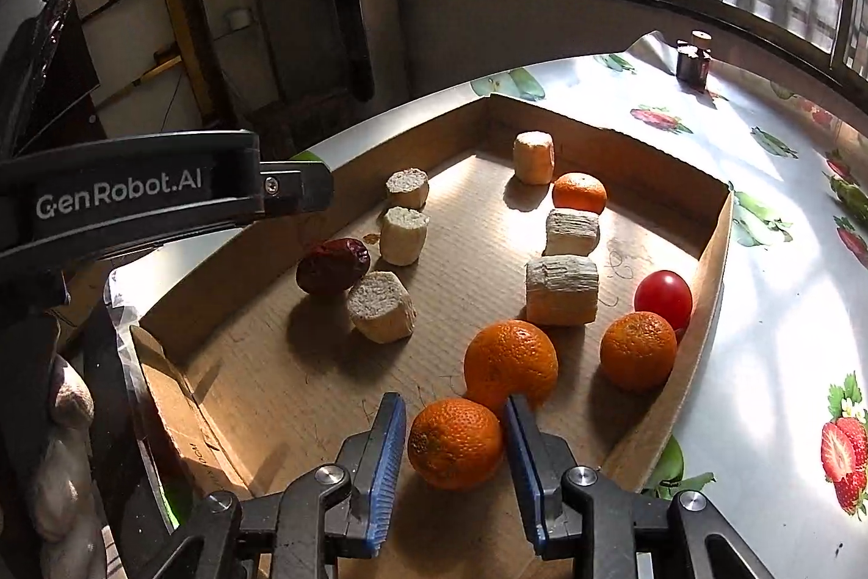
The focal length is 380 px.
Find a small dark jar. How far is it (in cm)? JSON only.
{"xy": [693, 62], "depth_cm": 40.1}
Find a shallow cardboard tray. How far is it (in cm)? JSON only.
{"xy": [710, 251], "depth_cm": 16.7}
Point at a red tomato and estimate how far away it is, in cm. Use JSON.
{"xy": [663, 297], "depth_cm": 14.7}
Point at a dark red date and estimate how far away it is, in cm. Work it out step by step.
Location: (333, 264)
Endpoints: (300, 288), (365, 246)
Apparent span = √((365 - 300)² + (288 - 246)²) = 77 px
Real span ≈ 3.8 cm
Distance from the camera = focal length · real span / apparent span = 380 · 3.8 / 77 = 18.8 cm
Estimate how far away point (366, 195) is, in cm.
22.7
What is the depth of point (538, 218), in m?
0.213
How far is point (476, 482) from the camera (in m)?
0.107
